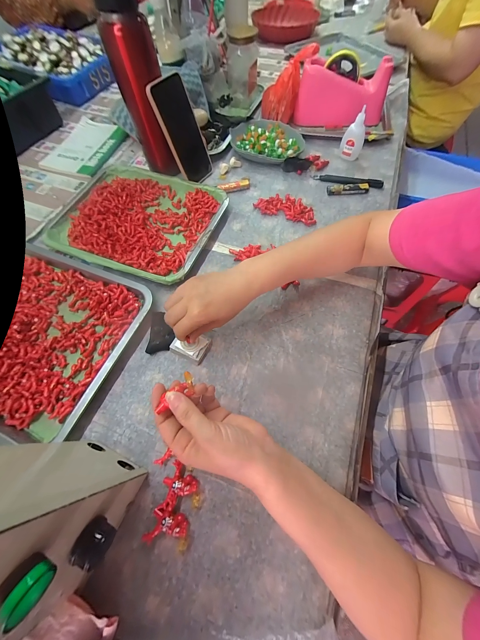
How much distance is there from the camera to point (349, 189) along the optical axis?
0.465 m

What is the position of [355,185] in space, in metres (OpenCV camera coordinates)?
(0.233, -0.271, 0.465)

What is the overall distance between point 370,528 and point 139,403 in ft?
0.965

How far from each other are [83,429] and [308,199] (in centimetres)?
54.3

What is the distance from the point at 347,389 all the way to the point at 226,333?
18.6 cm

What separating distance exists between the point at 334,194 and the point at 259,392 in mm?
419

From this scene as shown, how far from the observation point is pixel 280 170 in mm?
505

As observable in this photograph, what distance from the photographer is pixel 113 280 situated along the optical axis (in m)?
0.380

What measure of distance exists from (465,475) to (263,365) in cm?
21.7

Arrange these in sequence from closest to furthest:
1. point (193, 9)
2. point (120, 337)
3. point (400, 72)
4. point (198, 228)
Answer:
point (120, 337), point (198, 228), point (193, 9), point (400, 72)

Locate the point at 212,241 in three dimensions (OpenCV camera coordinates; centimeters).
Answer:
(-5.1, -14.8, 43.2)

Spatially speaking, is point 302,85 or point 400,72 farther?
point 400,72

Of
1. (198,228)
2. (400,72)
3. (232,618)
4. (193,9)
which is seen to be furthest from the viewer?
(400,72)

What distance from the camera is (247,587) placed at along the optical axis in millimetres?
234

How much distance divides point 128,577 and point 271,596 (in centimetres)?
14.6

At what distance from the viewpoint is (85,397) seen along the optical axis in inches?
11.85

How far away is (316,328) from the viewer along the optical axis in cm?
35.2

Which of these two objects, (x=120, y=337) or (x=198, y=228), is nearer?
(x=120, y=337)

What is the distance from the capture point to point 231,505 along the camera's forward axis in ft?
0.865

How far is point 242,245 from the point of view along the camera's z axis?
1.413ft

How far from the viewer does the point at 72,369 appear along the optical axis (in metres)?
0.326

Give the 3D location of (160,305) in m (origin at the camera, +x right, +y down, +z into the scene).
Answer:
(-0.131, -0.024, 0.382)
